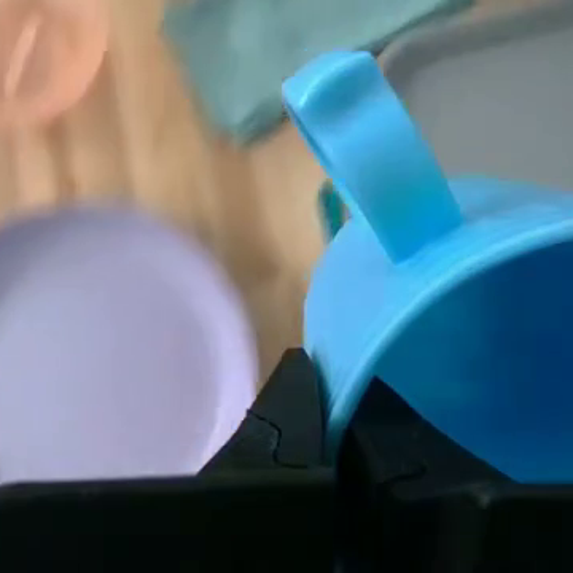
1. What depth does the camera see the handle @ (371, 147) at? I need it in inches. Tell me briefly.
Measured from the camera, the handle @ (371, 147) is 3.0 in away.
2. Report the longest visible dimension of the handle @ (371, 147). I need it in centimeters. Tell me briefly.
Judging from the image, the handle @ (371, 147) is about 3.3 cm long.
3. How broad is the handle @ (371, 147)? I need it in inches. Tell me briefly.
The physical width of the handle @ (371, 147) comes out to 0.6 in.
